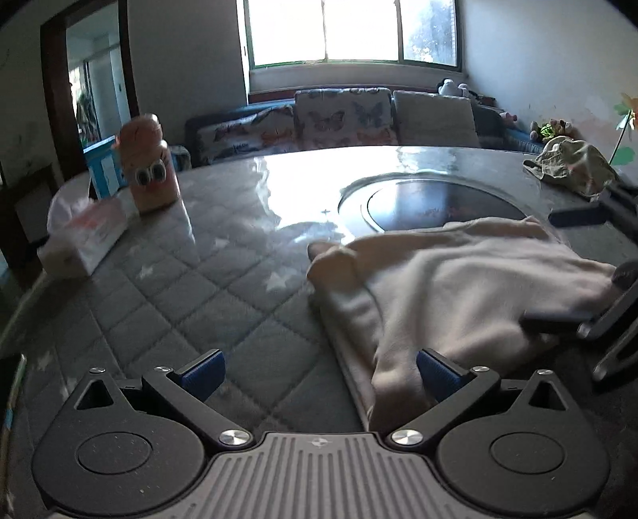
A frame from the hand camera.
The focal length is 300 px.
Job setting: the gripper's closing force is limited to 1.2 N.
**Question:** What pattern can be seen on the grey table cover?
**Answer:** It has a quilted diamond pattern with small pale stars.

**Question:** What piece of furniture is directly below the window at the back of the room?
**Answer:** A sofa

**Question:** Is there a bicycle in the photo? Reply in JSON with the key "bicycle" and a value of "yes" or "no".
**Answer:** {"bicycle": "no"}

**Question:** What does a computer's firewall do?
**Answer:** Filters network traffic

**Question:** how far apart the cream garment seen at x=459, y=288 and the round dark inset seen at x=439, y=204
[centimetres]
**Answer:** 21.0 centimetres

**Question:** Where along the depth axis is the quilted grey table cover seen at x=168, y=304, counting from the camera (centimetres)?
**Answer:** 23.0 centimetres

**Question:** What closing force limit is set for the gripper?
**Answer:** 1.2 N

